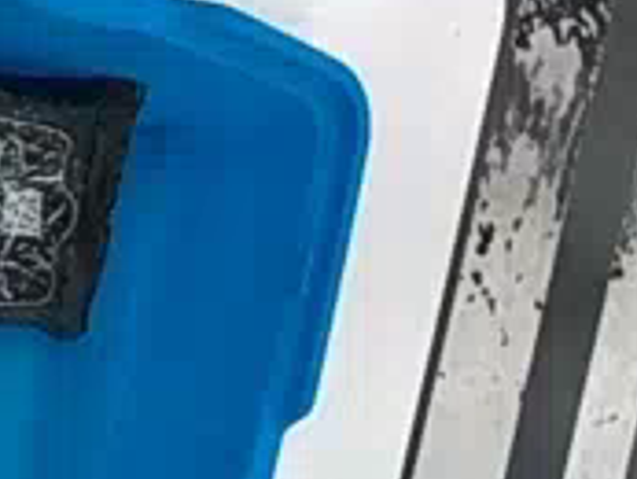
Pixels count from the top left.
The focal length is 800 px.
The 3D distance between the point at (517, 440) and the point at (333, 149) comes to 2.1 m.
The camera sees the point at (557, 27) at a depth of 2.0 m.
Going straight from the point at (557, 27) to the point at (532, 451) covers 1.1 m.
Measured point to point, the point at (127, 329) and the point at (572, 270) are 2.1 m apart.
Looking through the camera, the point at (517, 440) is about 2.2 m away.
In camera coordinates, the point at (532, 451) has a depth of 2.3 m.
Between the point at (572, 270) and the point at (333, 149), the one closer to the camera is the point at (333, 149).
Along the camera's viewing axis, the point at (127, 329) is 0.3 m out.
